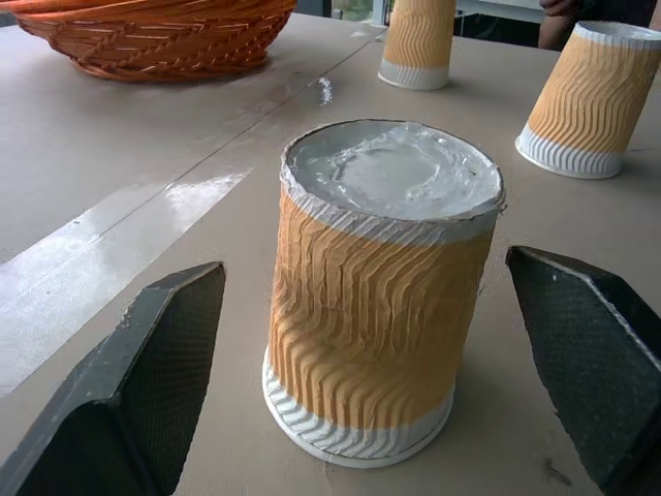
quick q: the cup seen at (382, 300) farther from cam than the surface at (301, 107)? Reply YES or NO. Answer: NO
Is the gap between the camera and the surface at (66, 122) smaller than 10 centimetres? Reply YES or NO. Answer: NO
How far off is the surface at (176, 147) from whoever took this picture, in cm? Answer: It's about 26.8 centimetres away.
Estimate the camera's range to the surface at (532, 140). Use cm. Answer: Roughly 28.4 centimetres from the viewpoint.
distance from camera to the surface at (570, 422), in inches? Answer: About 3.0 inches from the camera.
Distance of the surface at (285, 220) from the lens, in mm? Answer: Roughly 97 millimetres.
